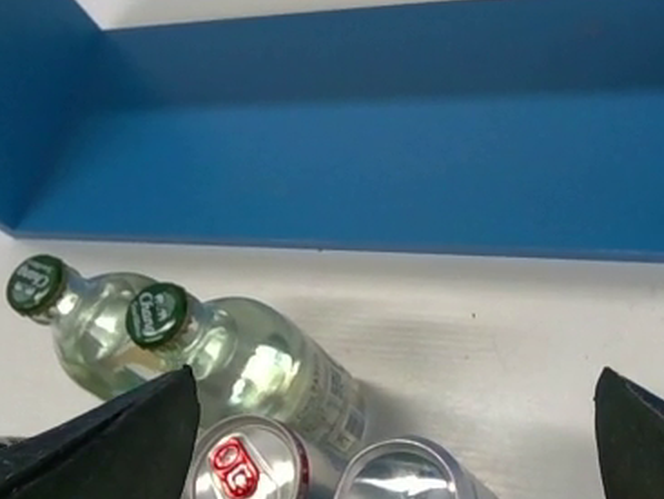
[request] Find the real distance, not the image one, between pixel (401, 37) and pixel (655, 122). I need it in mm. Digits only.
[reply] 195
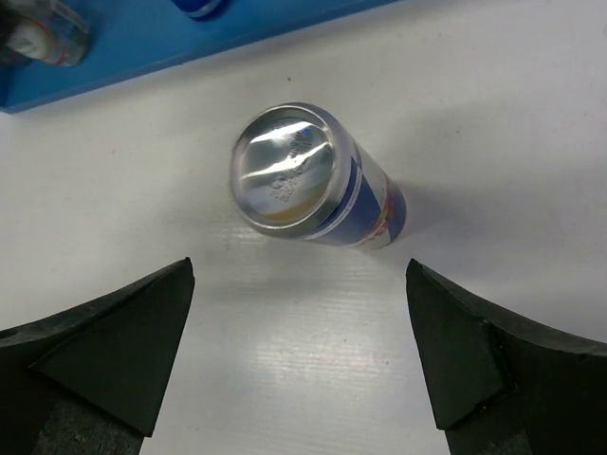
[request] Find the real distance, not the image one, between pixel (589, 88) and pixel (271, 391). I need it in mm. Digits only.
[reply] 285
